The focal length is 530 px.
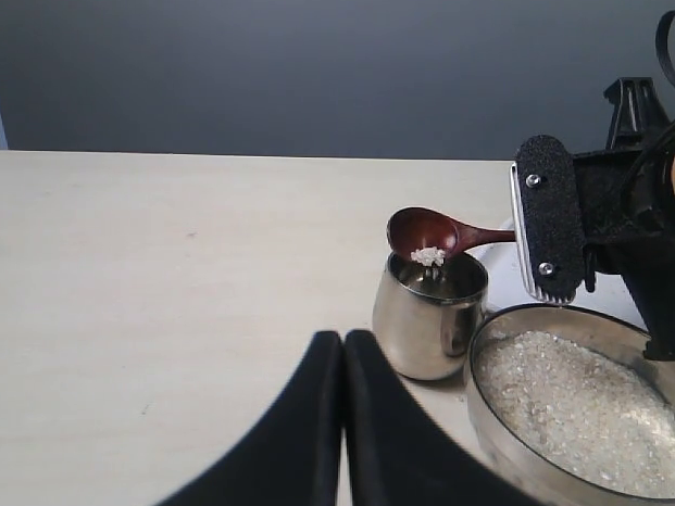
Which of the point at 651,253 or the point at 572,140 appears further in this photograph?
the point at 572,140

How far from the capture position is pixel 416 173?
2.378ft

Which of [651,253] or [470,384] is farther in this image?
[470,384]

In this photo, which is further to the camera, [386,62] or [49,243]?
[386,62]

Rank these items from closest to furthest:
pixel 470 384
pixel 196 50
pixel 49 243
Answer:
pixel 470 384, pixel 49 243, pixel 196 50

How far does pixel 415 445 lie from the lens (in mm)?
74

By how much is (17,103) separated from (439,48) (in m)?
0.687

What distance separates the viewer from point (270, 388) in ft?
1.260

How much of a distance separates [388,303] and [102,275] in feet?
0.818

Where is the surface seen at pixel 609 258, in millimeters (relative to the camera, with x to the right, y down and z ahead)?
(148, 3, 294)

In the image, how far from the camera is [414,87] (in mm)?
919

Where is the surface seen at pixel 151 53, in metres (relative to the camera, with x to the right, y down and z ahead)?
(-0.290, -0.311, 0.827)

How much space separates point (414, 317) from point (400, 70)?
63.5cm

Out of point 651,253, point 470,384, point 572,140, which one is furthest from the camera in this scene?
point 572,140

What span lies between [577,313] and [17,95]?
861 mm

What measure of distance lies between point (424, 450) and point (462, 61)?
0.925m

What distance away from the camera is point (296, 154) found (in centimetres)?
96.7

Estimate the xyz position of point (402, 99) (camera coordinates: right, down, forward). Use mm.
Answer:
(115, -270, 930)

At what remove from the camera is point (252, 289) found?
0.471 m

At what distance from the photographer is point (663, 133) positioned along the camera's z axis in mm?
257

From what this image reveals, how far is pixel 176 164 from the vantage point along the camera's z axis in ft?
2.136

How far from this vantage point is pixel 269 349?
0.415 m

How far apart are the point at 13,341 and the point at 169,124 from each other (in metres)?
0.586
